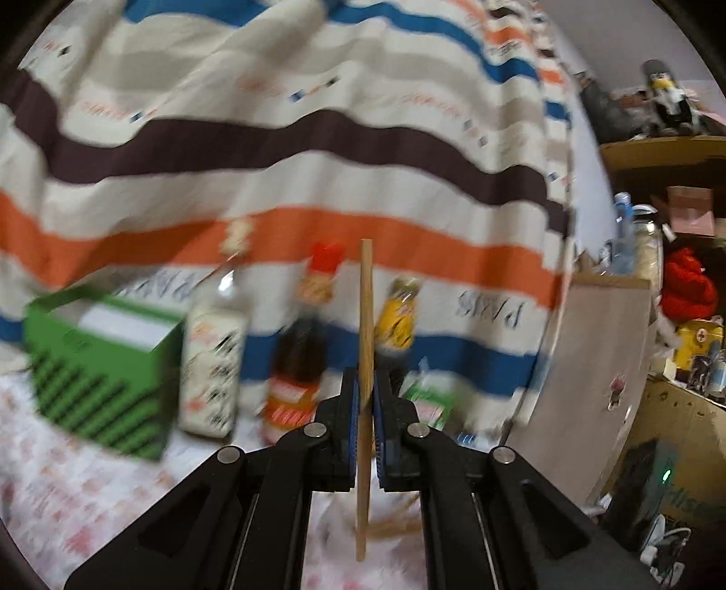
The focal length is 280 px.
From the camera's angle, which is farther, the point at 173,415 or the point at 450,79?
the point at 450,79

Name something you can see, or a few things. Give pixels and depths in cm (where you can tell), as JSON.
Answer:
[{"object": "striped cloth", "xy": [272, 150], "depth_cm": 30.0}, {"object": "upright chopstick", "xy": [365, 318]}]

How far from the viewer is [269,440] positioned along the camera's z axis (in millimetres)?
292

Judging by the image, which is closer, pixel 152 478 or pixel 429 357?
pixel 152 478

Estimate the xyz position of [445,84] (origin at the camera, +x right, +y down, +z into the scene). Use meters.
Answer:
(0.123, -0.317, 0.299)

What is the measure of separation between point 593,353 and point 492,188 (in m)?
0.303

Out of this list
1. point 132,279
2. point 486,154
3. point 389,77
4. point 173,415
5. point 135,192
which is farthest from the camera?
point 486,154

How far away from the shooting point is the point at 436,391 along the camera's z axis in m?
0.401

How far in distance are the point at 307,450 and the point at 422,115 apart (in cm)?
37.5

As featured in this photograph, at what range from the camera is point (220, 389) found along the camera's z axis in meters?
0.255

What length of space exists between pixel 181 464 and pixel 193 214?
0.285 meters

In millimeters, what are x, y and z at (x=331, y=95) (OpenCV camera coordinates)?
(-36, -251, 269)

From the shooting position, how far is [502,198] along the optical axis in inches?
13.92

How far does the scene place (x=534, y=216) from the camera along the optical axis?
0.314m

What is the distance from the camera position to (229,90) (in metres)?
0.211

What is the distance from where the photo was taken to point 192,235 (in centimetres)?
29.2

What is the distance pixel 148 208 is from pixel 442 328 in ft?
1.352

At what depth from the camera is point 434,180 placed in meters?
0.321
